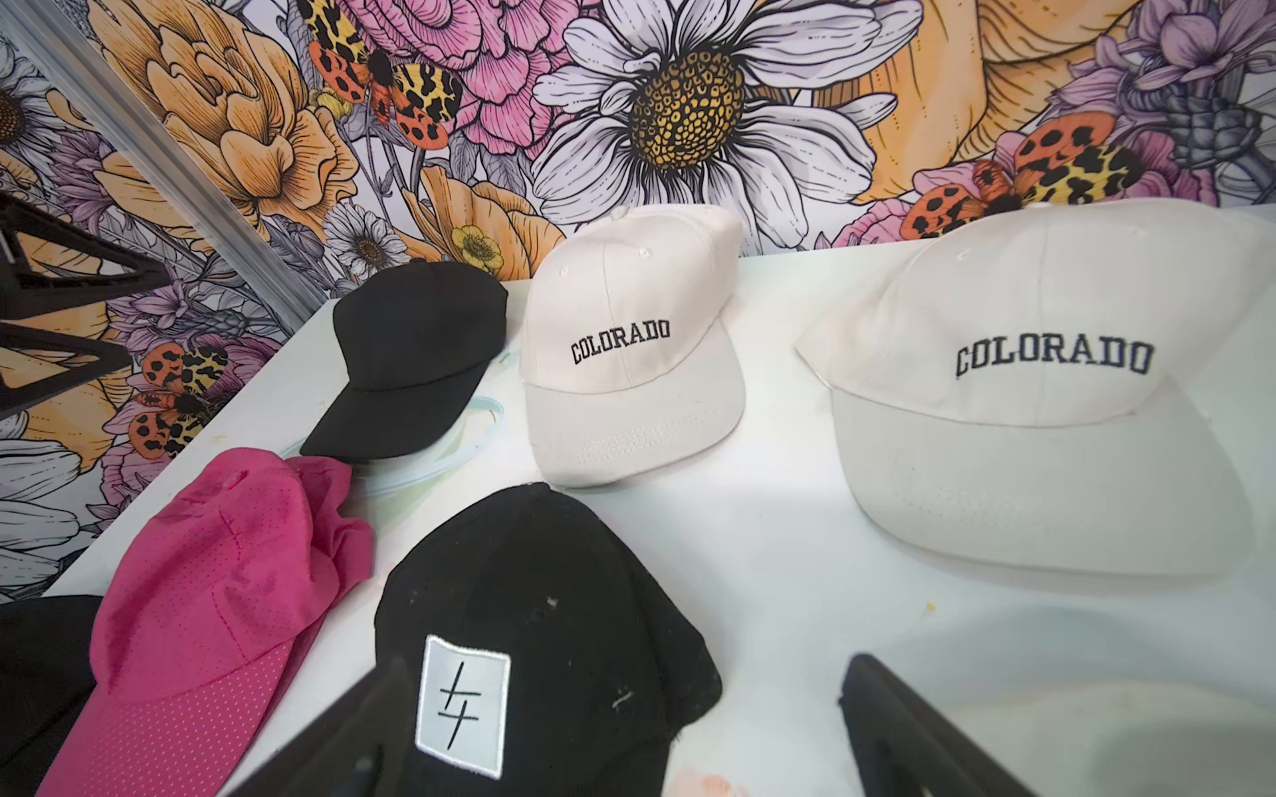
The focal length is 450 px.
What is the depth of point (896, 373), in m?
0.280
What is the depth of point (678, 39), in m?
0.347
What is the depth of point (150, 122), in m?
0.498
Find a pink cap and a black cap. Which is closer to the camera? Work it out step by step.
Pink cap: at (236, 568), depth ≈ 28.6 cm
Black cap: at (419, 327), depth ≈ 42.5 cm
Comparison: 28.6 < 42.5
Answer: pink cap
